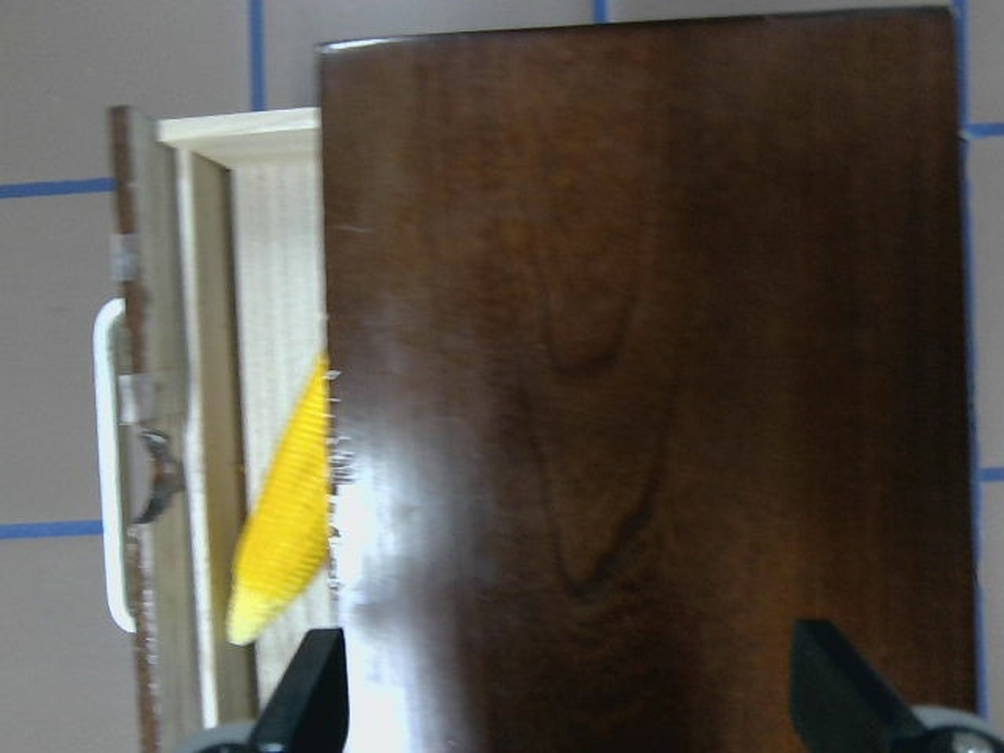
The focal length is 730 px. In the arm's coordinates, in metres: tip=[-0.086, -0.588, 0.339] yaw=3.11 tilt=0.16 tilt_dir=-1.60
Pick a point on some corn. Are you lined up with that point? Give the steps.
Corn: pixel (280, 556)
Where the gripper would land: (541, 536)
Gap right in the picture ≈ -0.126 m
Gap up in the picture ≈ -0.018 m
Picture right, in the arm's axes = (cos(yaw), sin(yaw)) = (cos(3.11), sin(3.11)) = (-1.000, 0.032)
Picture up, in the arm's axes = (-sin(yaw), cos(yaw)) = (-0.032, -1.000)
Move = gap right · picture right + gap up · picture up = -0.126 · (-1.000, 0.032) + (-0.018) · (-0.032, -1.000) = (0.127, 0.014) m
New position = tip + move = (-0.086, -0.588) + (0.127, 0.014) = (0.041, -0.574) m
Length of the move = √(0.127² + 0.014²) = 0.128 m
Lined up (within 0.02 m)? 0.128 ≥ 0.02, so no
